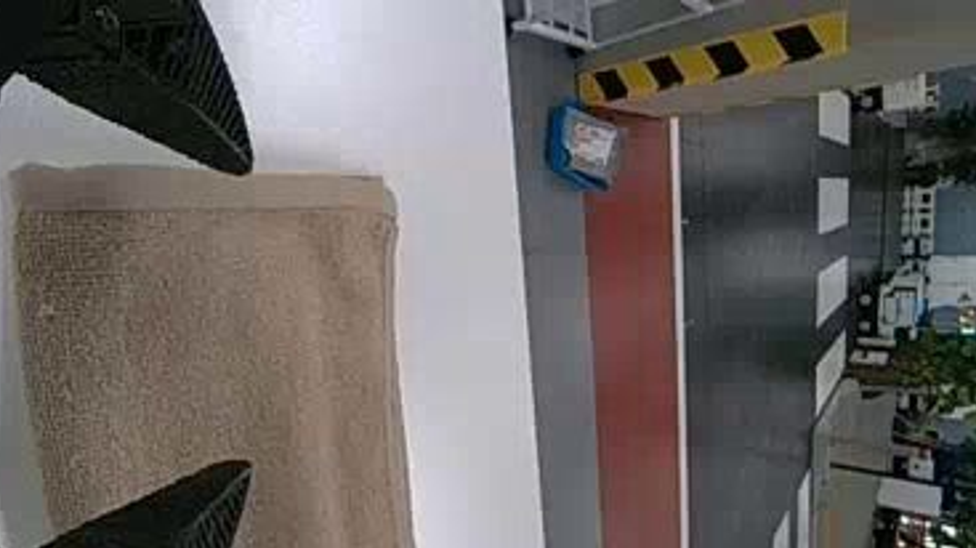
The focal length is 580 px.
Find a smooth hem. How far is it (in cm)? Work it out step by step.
Pixel: (200, 190)
Edge pixels: (14, 187), (389, 193)
Size in the image = sqrt((389 - 14)**2 + (193 - 187)**2) = 375 px
Actual size ~ 15.7 cm
Depth = focal length * actual size / size in the image = 580 * 15.7 / 375 = 24.3 cm
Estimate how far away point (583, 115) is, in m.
1.859
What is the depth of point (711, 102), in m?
2.251
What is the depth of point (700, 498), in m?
3.236
